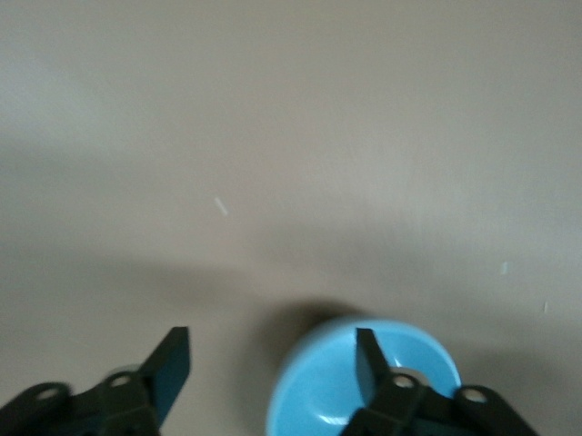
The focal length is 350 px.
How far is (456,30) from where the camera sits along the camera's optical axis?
0.251 metres

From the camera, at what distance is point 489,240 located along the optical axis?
0.275m

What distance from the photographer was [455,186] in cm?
26.5

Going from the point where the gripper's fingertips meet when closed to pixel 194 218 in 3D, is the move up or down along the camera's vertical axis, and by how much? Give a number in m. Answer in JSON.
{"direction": "up", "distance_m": 0.065}

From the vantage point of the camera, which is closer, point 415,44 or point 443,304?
point 415,44

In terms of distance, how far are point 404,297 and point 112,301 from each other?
0.210m

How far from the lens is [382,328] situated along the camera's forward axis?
0.736ft

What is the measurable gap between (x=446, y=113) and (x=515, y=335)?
0.625 ft

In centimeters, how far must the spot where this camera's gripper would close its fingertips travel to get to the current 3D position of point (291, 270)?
9.5

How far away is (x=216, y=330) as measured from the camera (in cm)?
25.1

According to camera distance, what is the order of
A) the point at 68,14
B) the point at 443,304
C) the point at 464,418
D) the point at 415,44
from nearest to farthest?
1. the point at 464,418
2. the point at 68,14
3. the point at 415,44
4. the point at 443,304

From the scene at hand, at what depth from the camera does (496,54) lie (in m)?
0.258

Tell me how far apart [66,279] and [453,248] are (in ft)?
0.905

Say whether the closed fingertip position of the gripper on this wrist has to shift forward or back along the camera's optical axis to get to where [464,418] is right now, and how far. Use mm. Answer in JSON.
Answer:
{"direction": "back", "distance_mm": 70}

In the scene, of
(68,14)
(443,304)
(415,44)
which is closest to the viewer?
(68,14)

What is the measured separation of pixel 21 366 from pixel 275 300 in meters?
0.173

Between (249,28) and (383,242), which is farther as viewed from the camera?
(383,242)

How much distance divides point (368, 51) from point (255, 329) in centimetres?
21.3

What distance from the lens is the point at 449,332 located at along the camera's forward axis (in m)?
0.279

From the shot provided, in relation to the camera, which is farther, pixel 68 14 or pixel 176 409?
pixel 176 409

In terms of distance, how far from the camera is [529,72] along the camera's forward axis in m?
0.264

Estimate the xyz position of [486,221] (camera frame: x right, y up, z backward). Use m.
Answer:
(0.150, 0.001, -0.273)

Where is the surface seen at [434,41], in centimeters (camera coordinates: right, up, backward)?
(10.1, 13.0, -25.0)

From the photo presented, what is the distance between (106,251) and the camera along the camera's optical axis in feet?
0.759

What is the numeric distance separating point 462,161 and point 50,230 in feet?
0.952

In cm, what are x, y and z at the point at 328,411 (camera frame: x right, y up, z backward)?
(2.5, -13.4, -24.6)

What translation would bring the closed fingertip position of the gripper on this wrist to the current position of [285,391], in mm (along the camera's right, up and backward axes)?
(6, -40, -48)
